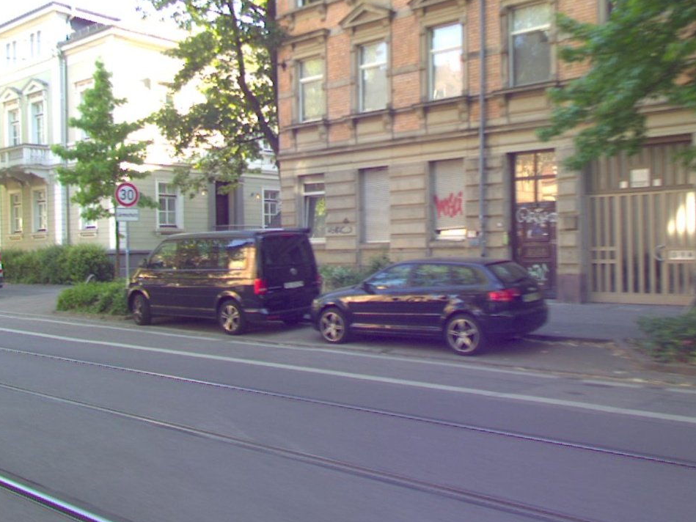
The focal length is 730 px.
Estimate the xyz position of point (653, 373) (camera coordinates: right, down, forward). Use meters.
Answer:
(3.85, 1.37, 9.31)

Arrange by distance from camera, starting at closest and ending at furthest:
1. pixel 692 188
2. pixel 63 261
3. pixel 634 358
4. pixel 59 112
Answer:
pixel 634 358 → pixel 692 188 → pixel 63 261 → pixel 59 112

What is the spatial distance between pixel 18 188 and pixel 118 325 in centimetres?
1919

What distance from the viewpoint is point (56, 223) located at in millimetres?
31102

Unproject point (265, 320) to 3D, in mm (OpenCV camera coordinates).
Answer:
(-1550, 1092, 13766)

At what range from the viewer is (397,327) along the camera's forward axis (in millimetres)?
11850

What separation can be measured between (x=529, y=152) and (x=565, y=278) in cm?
309

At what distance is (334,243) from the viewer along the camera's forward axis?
2131 cm

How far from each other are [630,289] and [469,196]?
14.5 feet

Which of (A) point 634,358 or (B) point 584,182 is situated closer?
(A) point 634,358

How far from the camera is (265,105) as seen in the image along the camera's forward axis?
2566cm

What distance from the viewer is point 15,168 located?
103 ft

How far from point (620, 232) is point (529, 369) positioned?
24.9 feet

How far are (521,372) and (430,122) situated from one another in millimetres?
10651

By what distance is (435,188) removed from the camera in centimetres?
1933

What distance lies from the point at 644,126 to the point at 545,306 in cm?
309

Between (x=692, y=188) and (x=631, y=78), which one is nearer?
(x=631, y=78)

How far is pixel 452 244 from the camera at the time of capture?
18.9 meters

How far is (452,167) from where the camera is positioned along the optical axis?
19.0 m

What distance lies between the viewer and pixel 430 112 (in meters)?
19.1

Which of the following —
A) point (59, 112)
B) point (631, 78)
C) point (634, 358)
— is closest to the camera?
point (631, 78)

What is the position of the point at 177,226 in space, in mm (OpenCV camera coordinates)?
(-7253, -1430, 31054)

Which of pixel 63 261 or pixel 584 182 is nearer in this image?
pixel 584 182
